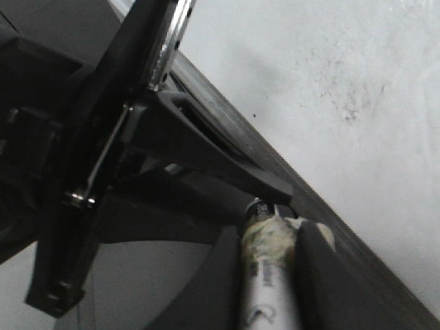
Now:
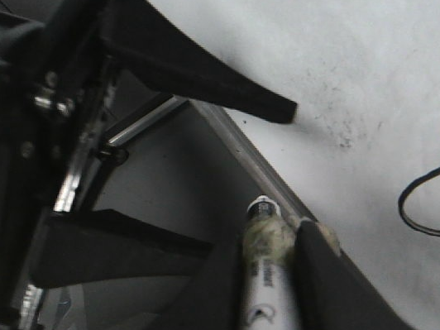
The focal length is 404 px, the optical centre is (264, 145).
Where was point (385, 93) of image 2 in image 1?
[385, 56]
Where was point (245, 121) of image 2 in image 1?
[254, 115]
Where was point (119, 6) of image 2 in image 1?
moved
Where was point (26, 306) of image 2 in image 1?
moved
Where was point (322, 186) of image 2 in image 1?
[330, 164]
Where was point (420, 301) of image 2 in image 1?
[436, 272]
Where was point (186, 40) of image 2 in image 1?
moved
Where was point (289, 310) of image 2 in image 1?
on the gripper
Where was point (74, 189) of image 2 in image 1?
moved
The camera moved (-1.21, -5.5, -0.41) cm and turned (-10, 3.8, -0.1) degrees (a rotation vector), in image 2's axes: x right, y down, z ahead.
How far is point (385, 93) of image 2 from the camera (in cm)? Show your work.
In image 1: (385, 56)
Lens distortion: small
Corrected for the turn = (385, 56) rotated by (10, -3.8, 0.1) degrees = (362, -19)
Parallax in y = -19 - 93 = -112 px
Pixels from centre = -19 - 145 = -164 px
Depth = (focal length × move down - pixels from centre × move ahead) / parallax = (404 × (-5.5) - (-164) × (-0.41)) / (-112) = (-2222 - 67.24) / (-112) = -2289.24 / (-112) = 20.4 cm
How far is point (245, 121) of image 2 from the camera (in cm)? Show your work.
In image 1: (254, 115)
Lens distortion: small
Corrected for the turn = (254, 115) rotated by (10, -3.8, 0.1) degrees = (226, 42)
Parallax in y = 42 - 121 = -79 px
Pixels from centre = 42 - 145 = -103 px
Depth = (focal length × move down - pixels from centre × move ahead) / parallax = (404 × (-5.5) - (-103) × (-0.41)) / (-79) = (-2222 - 42.23) / (-79) = -2264.23 / (-79) = 28.7 cm
